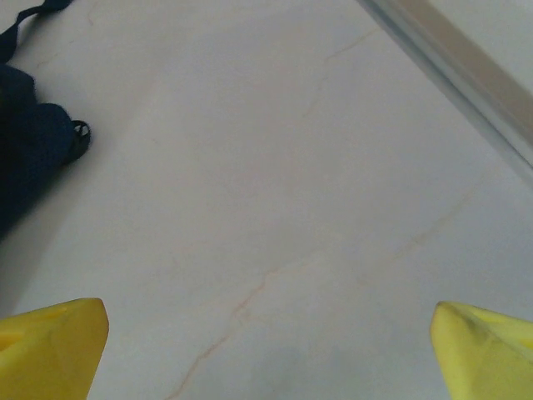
Question: How far does the metal rail near (450, 67) lie from the point of view of this shot (cm)?
Answer: 27.8

Question: Sideways and up-down adjustment to point the claw at the metal rail near (450, 67) (cm)? Count right and down as positive.
Answer: 15.5, -4.9

